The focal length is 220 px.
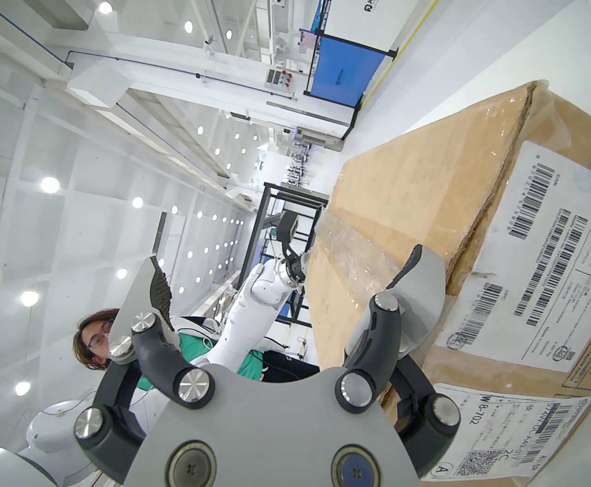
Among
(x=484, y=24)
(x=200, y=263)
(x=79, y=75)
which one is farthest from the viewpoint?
(x=200, y=263)

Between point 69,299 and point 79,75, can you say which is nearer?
point 79,75

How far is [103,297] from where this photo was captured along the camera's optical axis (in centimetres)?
385.8

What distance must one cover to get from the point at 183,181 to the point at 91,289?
9.195 feet

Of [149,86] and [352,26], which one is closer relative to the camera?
[352,26]

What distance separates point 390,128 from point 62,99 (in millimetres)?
4070

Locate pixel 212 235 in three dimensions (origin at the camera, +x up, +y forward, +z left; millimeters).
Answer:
(40, 6450, 2090)

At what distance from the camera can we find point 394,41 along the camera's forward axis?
2712 millimetres

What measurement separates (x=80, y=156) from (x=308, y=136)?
3757mm

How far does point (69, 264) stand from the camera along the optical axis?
10.386ft

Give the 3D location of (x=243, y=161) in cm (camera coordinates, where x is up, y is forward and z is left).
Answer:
(205.3, 607.2, 114.9)

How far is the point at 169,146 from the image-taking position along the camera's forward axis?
4185 millimetres

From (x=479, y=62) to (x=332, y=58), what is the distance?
259.1 centimetres

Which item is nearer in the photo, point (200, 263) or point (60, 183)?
point (60, 183)

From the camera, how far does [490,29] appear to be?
3.750ft

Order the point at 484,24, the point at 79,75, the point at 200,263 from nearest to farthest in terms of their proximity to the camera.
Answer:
the point at 484,24 < the point at 79,75 < the point at 200,263

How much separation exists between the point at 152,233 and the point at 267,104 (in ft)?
11.301

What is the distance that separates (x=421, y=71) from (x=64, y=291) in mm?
5252

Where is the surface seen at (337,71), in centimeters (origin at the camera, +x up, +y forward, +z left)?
(261.8, 339.1, -83.2)

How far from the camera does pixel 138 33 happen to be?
10.085 feet

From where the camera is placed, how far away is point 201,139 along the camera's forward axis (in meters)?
4.975

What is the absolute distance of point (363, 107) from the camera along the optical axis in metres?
3.923

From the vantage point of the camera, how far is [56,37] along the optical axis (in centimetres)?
255.7
